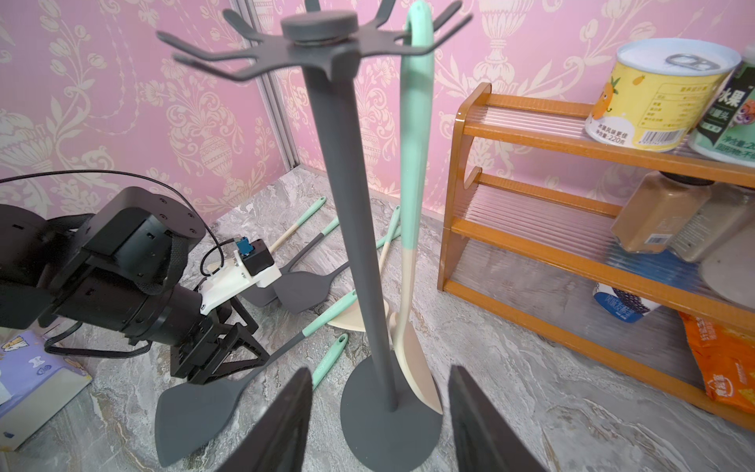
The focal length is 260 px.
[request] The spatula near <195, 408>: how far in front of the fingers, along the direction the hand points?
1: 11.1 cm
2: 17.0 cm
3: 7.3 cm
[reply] 2
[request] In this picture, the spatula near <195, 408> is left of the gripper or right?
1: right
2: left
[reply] 2
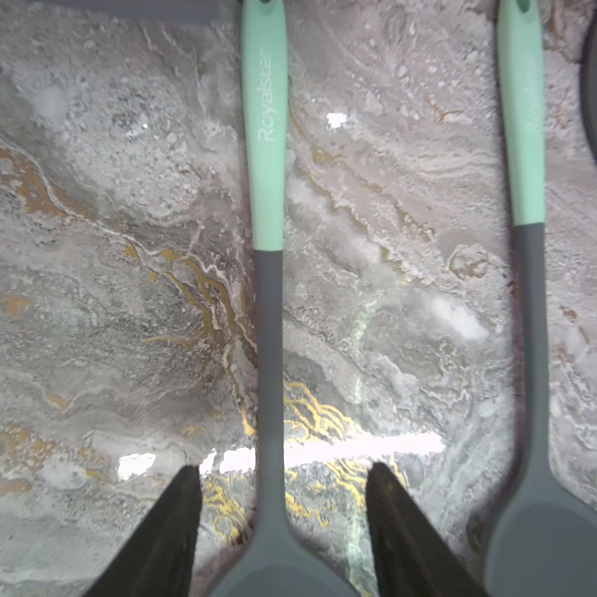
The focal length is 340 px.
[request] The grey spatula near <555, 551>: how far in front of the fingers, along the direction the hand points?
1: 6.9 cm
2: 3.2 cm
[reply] 2
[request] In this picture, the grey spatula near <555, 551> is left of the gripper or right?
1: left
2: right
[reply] 2
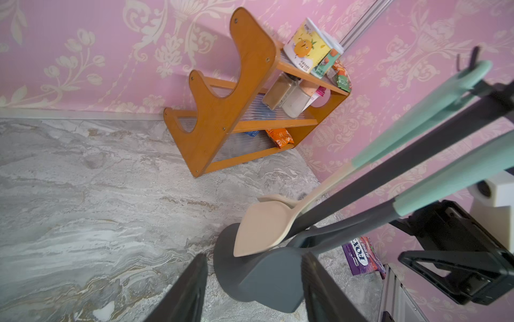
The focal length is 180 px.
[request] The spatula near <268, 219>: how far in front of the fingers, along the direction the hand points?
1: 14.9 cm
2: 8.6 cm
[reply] 1
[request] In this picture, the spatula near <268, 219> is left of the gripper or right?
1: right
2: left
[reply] 1
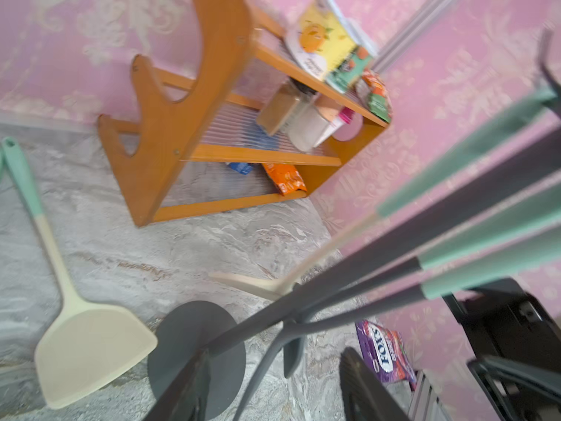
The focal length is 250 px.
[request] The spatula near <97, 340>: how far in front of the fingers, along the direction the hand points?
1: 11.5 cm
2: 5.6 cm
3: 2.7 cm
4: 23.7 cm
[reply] 1
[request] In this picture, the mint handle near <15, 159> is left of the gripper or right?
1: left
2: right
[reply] 1
